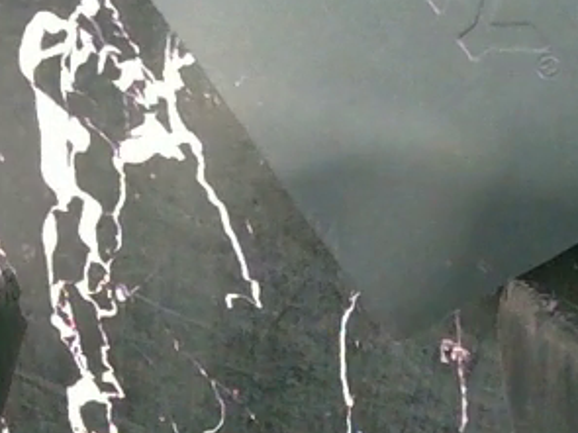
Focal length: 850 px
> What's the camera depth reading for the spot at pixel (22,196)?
approximately 23.6 cm
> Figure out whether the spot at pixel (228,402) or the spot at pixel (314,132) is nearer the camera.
the spot at pixel (314,132)
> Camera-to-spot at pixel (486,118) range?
approximately 13.6 cm
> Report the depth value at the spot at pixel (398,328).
approximately 15.8 cm
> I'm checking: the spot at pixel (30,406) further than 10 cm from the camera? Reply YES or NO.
YES
